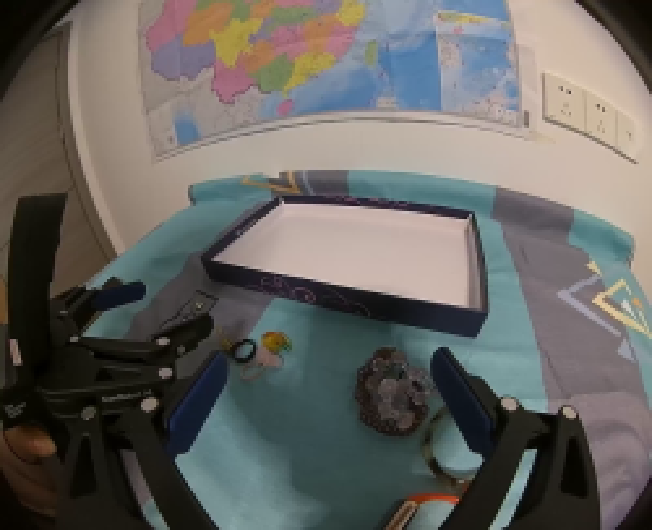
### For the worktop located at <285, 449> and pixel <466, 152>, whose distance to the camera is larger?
pixel <466, 152>

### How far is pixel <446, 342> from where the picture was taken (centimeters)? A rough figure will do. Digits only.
18

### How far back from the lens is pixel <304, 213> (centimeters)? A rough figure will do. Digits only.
38

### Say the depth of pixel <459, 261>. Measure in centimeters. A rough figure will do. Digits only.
25

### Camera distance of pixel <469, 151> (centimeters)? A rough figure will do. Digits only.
31

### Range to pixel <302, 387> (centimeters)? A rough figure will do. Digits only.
17

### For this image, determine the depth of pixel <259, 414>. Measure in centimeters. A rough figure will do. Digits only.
15

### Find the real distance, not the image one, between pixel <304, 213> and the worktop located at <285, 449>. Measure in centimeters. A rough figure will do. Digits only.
33

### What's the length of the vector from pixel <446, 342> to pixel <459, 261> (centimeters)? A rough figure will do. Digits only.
12

